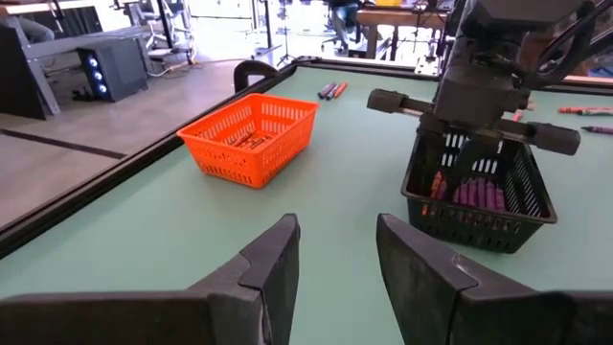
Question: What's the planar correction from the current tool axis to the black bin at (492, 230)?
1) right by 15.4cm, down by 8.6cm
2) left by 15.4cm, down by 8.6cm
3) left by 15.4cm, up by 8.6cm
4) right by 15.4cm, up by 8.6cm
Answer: 1)

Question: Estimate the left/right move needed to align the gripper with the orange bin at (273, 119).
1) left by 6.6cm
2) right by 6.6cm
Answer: 1)

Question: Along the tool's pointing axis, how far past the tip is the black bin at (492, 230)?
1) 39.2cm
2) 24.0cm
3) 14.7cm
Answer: 3)

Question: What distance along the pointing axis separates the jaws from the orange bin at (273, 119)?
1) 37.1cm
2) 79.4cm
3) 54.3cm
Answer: 1)

